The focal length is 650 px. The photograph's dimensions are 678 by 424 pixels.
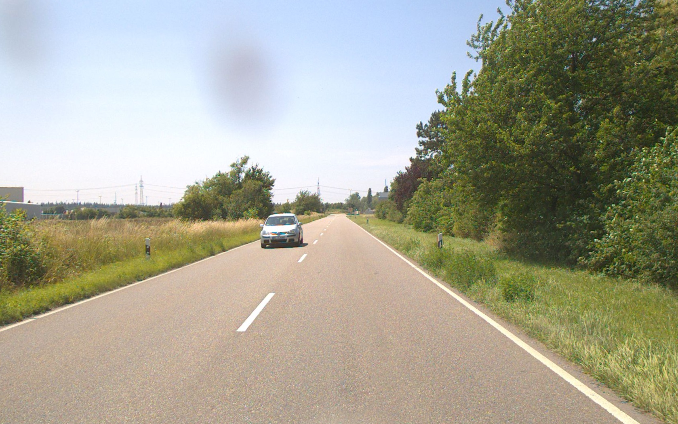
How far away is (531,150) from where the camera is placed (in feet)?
66.1

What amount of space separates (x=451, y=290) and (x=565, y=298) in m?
3.06

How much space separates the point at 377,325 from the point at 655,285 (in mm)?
7869

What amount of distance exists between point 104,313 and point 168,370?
4.78 metres

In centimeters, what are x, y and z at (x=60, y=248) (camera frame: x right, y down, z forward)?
(-696, 88, 1652)

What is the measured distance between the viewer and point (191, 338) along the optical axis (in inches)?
319

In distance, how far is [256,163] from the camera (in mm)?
68399

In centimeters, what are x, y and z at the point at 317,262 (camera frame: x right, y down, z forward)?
(-65, 149, 2024)

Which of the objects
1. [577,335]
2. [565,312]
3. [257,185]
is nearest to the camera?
[577,335]

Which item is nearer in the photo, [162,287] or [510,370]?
[510,370]

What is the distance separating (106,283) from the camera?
14488mm

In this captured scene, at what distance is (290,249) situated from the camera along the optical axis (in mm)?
27737

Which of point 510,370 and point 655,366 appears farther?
point 510,370

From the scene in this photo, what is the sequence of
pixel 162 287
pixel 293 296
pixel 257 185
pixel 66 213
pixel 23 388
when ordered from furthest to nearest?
1. pixel 257 185
2. pixel 66 213
3. pixel 162 287
4. pixel 293 296
5. pixel 23 388

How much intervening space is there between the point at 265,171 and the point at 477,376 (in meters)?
64.4

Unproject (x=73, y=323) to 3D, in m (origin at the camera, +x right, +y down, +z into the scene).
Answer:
(-3.91, 1.58, 9.77)

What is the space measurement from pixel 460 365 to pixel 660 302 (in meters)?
6.18

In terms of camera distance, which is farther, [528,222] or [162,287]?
[528,222]

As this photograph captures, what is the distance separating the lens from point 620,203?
18366 mm

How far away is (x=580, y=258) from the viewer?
56.4 ft

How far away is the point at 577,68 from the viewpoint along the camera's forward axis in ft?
76.9

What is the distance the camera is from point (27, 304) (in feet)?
36.3

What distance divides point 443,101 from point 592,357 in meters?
16.8
